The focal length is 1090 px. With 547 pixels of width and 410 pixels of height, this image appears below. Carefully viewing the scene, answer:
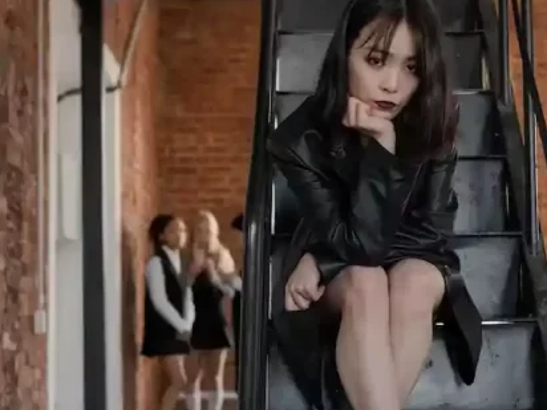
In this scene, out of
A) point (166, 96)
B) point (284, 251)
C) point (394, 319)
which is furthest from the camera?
point (166, 96)

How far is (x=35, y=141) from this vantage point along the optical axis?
14.7 ft

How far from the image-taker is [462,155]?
115 inches

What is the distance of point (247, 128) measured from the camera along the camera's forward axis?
822 centimetres

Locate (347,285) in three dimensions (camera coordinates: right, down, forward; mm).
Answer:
(141, 155, 2075)

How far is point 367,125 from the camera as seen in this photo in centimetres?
221

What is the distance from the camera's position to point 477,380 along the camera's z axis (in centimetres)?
242

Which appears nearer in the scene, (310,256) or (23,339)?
(310,256)

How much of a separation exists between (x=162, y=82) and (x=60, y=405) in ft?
10.0

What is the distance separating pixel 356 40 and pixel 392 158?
26cm

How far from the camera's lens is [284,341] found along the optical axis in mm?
2280

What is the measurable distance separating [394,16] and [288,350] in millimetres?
725

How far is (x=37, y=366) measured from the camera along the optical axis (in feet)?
14.6

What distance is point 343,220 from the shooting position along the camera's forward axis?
2125 mm

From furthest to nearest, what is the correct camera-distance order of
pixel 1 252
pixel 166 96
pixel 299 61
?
pixel 166 96
pixel 1 252
pixel 299 61

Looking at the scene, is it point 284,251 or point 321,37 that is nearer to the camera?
point 284,251

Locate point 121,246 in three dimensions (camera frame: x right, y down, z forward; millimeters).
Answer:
(-915, 249, 6599)

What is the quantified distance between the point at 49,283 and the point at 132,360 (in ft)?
7.01

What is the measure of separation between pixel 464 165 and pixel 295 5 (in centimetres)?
100

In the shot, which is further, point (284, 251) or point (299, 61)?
point (299, 61)

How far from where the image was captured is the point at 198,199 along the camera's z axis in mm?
8222

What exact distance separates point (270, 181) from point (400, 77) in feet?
1.10

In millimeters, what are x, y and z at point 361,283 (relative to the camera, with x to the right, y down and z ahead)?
(167, 148, 2057)
